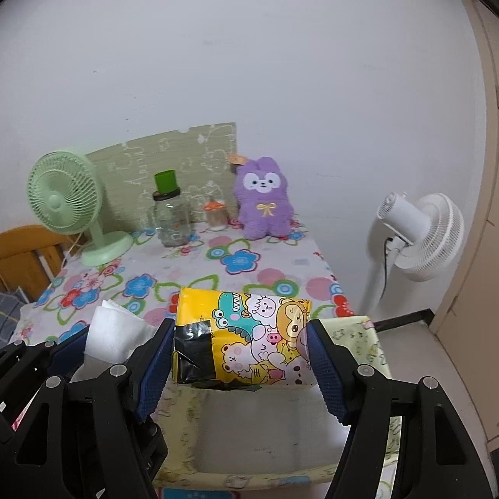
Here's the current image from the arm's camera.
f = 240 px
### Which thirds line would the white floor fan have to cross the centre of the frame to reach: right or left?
Left.

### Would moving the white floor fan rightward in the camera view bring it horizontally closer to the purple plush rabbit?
No.

